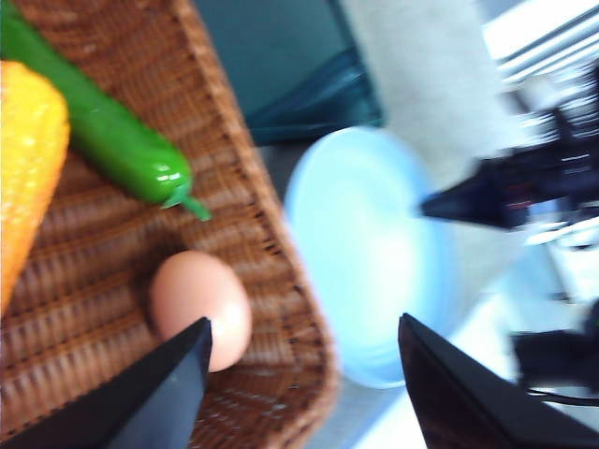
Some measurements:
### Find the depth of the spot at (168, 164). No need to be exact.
Close to 213 mm.

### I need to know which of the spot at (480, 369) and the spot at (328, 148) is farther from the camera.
I'd go with the spot at (328, 148).

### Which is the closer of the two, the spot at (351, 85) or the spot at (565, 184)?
Pretty sure it's the spot at (565, 184).

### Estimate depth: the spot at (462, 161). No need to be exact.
I'd estimate 601 mm.

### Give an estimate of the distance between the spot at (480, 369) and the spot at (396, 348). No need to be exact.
The distance is about 288 mm.

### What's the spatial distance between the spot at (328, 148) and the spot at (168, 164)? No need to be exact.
Somewhere around 180 mm.

